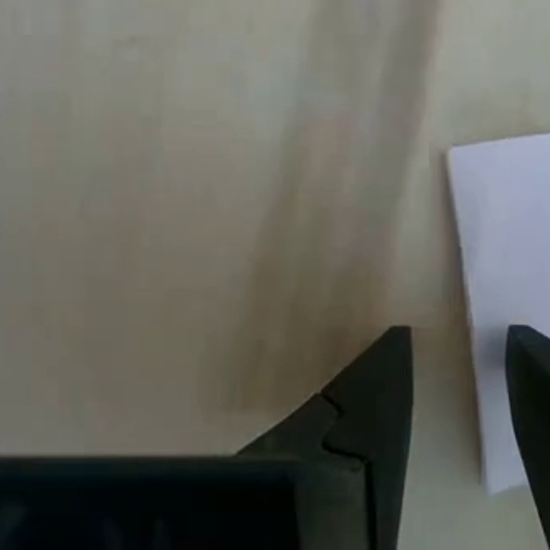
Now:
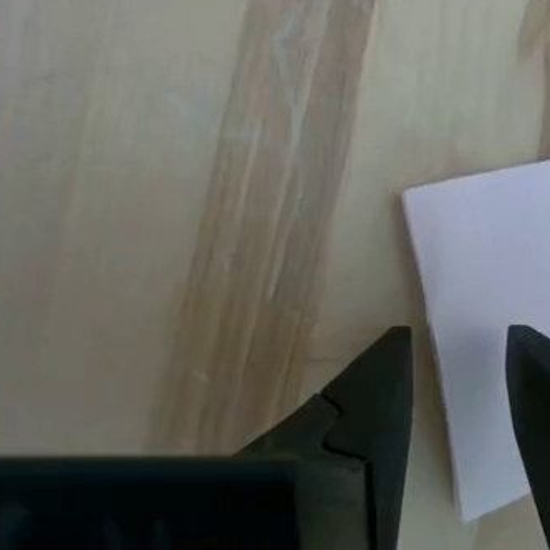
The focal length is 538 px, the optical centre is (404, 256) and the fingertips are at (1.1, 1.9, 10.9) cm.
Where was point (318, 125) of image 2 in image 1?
[391, 90]
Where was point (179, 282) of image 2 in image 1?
[250, 253]
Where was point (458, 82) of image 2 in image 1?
[530, 47]
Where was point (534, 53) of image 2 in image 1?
out of view
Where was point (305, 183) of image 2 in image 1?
[378, 148]
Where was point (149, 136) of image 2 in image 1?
[228, 103]
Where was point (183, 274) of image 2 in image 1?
[253, 243]
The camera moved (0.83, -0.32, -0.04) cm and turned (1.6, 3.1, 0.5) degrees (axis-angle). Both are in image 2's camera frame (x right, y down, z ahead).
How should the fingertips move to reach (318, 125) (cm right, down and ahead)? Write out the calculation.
In image 1: (391, 90)
Lens distortion: small
Without the rotation = (391, 90) rotated by (-1.6, -3.1, -0.5) degrees = (361, 106)
Parallax in x = 361 - 318 = 43 px
Pixels from centre = 361 - 404 = -43 px
Depth = (focal length * move right - pixels from centre * move ahead) / parallax = (538 * 0.83 - (-43) * (-0.04)) / 43 = (446.54 - 1.72) / 43 = 444.82 / 43 = 10.3 cm
Right of the camera = (x - centre x) * depth / focal length = (318 - 404) * 10.3 / 538 = -1.6 cm
Down from the camera = (y - centre y) * depth / focal length = (125 - 256) * 10.3 / 538 = -2.5 cm
From the fingertips = (right, down, depth) - fingertips = (-1.6, -2.5, 10.3) - (1.1, 1.9, 10.9) = (-2.7, -4.4, -0.6) cm
Between the fingers? no
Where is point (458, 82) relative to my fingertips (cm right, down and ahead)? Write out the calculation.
In image 1: (530, 47)
Lens distortion: small
Without the rotation = (530, 47) rotated by (-1.6, -3.1, -0.5) degrees = (497, 65)
Parallax in x = 497 - 458 = 39 px
Pixels from centre = 497 - 404 = 93 px
Depth = (focal length * move right - pixels from centre * move ahead) / parallax = (538 * 0.83 - 93 * (-0.04)) / 39 = (446.54 - (-3.72)) / 39 = 450.26 / 39 = 11.5 cm
Right of the camera = (x - centre x) * depth / focal length = (458 - 404) * 11.5 / 538 = 1.2 cm
Down from the camera = (y - centre y) * depth / focal length = (82 - 256) * 11.5 / 538 = -3.7 cm
From the fingertips = (right, down, depth) - fingertips = (1.2, -3.7, 11.5) - (1.1, 1.9, 10.9) = (0.1, -5.6, 0.6) cm
Between the fingers? no
